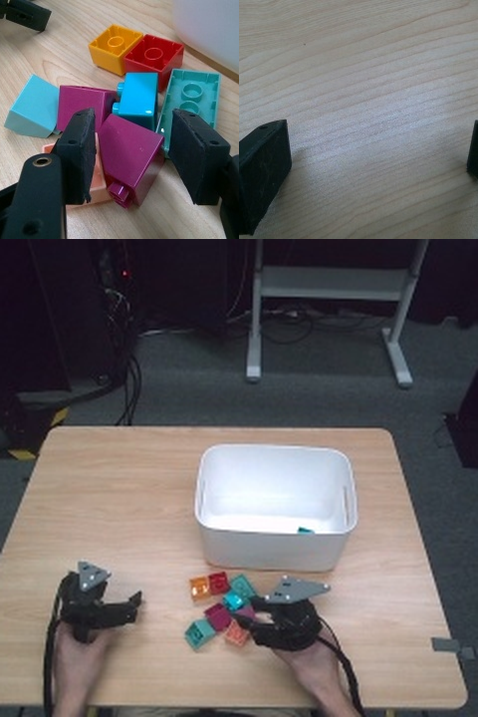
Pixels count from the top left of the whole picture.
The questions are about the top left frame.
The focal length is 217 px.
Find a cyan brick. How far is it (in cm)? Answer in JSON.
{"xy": [136, 100], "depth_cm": 11.9}
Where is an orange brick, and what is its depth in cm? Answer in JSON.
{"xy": [114, 47], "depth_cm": 16.4}
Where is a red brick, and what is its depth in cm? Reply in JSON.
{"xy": [153, 55], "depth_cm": 15.7}
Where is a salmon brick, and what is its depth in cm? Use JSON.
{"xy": [98, 185], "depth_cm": 9.7}
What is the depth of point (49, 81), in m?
0.19
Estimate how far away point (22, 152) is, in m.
0.15
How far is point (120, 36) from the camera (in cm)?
17.7
